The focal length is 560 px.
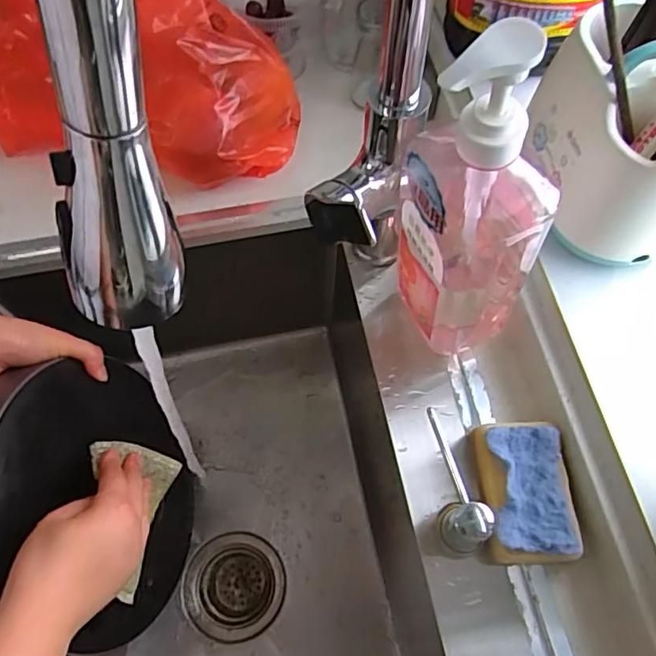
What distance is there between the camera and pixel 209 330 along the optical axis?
713 millimetres

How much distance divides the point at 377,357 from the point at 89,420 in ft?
0.871

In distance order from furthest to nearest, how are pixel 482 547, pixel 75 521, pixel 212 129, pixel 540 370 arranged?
pixel 212 129
pixel 540 370
pixel 482 547
pixel 75 521

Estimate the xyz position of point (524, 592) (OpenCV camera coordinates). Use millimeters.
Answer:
(149, 201, 420)

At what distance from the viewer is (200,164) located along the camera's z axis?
544 mm

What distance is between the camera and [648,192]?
15.47 inches

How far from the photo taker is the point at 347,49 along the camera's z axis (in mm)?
640

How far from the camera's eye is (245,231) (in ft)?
1.867

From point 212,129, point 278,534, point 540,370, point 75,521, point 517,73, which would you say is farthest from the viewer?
point 278,534

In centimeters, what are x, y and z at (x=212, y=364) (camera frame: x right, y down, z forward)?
(-14.9, 4.8, 72.9)

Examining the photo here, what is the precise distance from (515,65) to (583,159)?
0.186 metres

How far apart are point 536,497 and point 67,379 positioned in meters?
0.404

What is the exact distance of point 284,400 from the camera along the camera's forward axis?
70.7 centimetres

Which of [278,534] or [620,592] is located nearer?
[620,592]

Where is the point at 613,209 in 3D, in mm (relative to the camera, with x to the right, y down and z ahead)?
(209, -86, 416)

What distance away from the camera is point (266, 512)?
654mm

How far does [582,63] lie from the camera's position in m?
0.415

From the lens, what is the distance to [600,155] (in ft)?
1.327

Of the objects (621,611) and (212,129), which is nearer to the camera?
(621,611)

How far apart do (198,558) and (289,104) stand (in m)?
0.510

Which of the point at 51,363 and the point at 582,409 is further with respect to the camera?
the point at 51,363

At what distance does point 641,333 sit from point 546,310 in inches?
3.85

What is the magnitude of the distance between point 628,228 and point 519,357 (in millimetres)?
136
